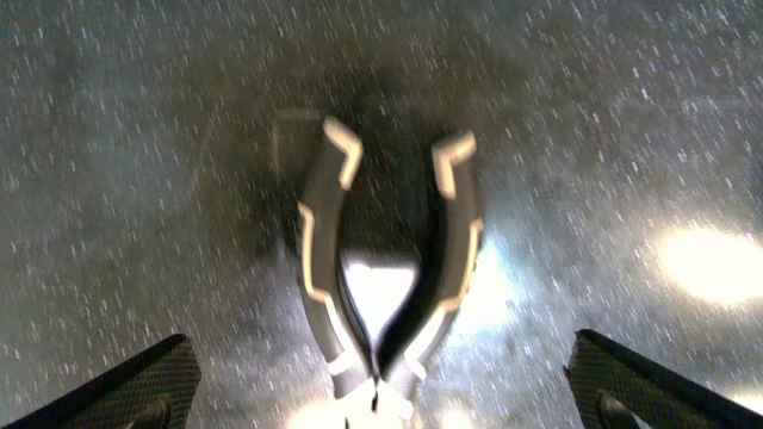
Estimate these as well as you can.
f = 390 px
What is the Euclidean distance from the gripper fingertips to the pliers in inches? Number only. 2.0
